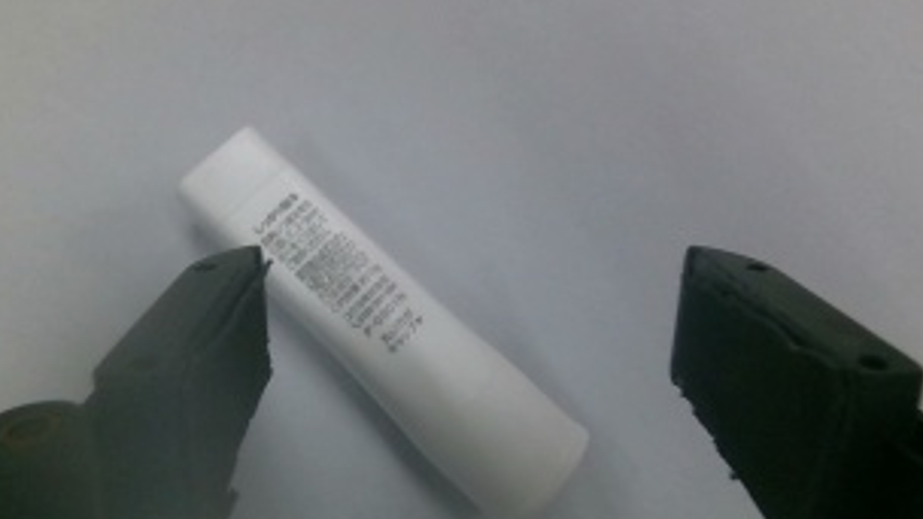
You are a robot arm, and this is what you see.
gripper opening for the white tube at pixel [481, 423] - 0.7 inches
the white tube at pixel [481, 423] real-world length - 3.4 inches
